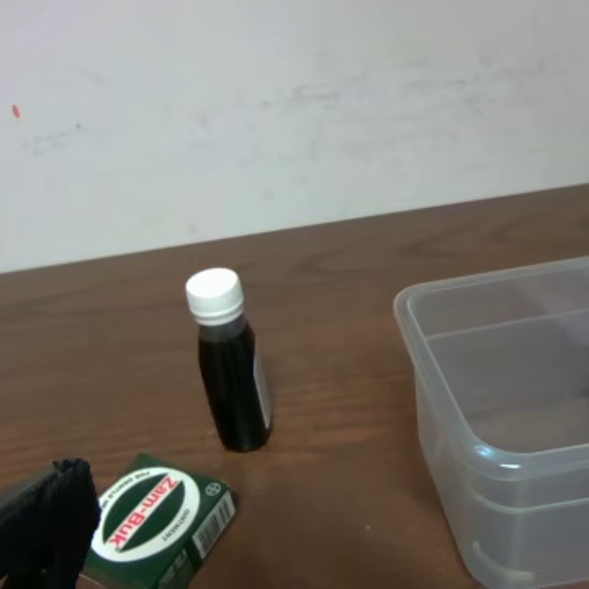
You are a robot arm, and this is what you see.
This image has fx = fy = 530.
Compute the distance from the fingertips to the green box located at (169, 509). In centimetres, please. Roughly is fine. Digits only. 21
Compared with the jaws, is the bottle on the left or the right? left
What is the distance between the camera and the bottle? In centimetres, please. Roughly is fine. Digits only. 30
